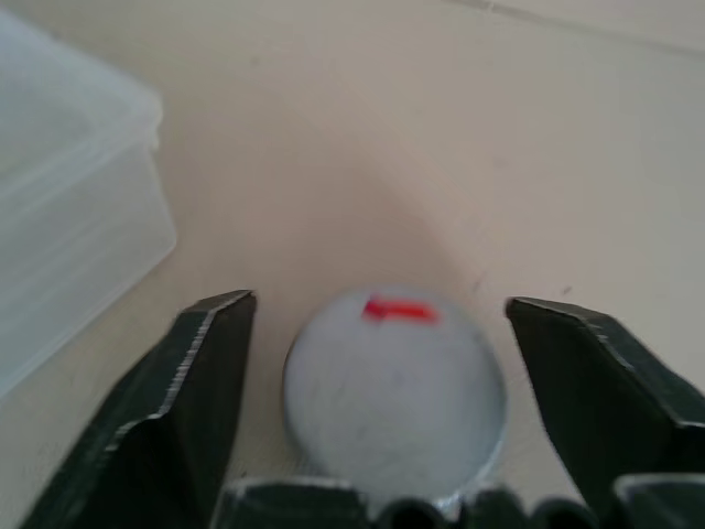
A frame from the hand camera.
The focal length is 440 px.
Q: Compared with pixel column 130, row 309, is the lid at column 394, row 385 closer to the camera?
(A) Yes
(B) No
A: A
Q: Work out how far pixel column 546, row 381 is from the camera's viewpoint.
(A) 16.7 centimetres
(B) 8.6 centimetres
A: B
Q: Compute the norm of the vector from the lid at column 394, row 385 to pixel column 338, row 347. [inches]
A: 0.5 inches.
